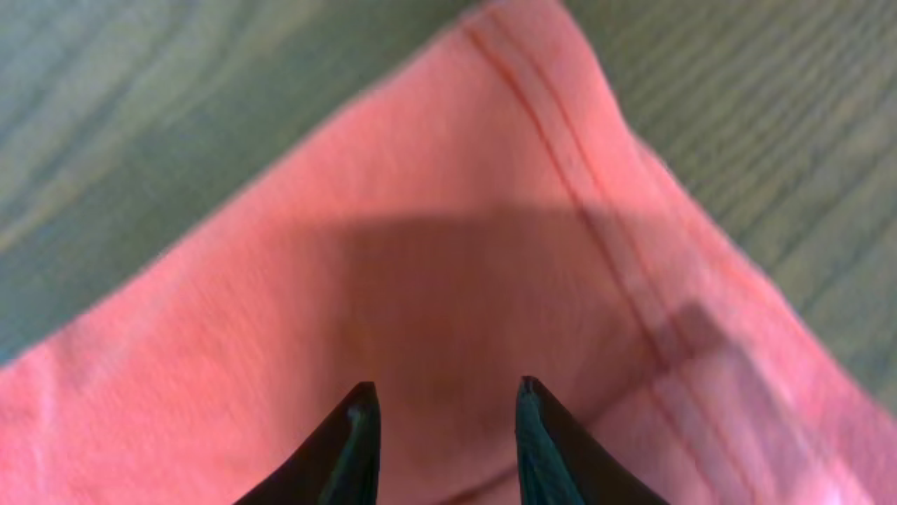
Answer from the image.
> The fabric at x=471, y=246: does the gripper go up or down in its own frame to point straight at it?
up
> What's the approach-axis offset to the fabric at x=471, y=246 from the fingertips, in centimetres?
roughly 3.4 centimetres
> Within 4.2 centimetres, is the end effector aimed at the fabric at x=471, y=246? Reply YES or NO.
YES
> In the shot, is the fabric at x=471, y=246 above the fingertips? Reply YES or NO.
YES
